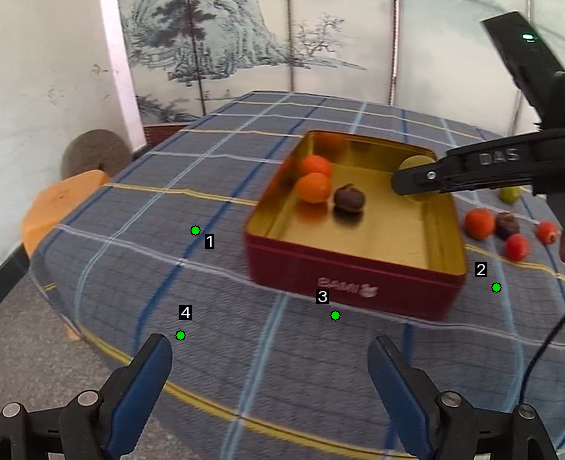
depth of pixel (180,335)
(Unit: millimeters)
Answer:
207
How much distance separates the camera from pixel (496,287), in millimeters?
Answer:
230
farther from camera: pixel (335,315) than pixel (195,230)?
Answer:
no
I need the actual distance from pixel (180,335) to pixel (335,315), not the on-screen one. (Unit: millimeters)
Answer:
122
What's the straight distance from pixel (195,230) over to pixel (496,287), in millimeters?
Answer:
317
